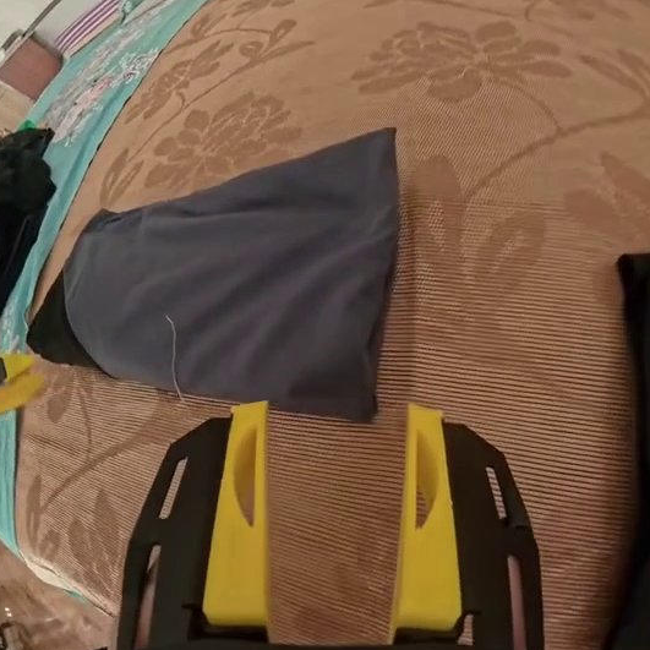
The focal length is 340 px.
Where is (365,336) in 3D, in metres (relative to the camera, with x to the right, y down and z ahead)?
(0.023, 0.006, 0.196)

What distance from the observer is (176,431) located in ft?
0.781

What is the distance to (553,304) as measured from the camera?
17.3 centimetres

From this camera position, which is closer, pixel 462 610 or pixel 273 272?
pixel 462 610

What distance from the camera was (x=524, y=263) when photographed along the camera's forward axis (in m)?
0.187

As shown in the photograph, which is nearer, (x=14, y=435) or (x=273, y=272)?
(x=273, y=272)

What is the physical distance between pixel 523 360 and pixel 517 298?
0.121 feet

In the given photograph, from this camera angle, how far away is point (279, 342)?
8.36 inches

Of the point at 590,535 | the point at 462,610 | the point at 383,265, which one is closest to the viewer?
the point at 462,610

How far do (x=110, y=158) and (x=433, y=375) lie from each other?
553mm

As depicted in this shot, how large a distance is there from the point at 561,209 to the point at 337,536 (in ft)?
0.805

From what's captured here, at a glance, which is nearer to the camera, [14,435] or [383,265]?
[383,265]

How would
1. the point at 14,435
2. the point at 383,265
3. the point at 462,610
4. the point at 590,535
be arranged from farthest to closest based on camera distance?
the point at 14,435 → the point at 383,265 → the point at 590,535 → the point at 462,610

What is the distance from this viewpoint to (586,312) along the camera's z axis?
0.164 meters

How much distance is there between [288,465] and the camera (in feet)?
0.641

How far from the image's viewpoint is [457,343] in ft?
0.609

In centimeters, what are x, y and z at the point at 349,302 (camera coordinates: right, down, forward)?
(1.4, -1.3, 20.4)

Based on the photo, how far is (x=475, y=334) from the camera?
0.602ft

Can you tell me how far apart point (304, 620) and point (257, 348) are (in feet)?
0.574

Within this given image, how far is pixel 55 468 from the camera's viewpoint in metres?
0.278

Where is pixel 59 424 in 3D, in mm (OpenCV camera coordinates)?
(-293, 91, 298)

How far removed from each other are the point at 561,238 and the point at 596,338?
65 mm

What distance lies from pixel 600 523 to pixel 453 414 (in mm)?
104
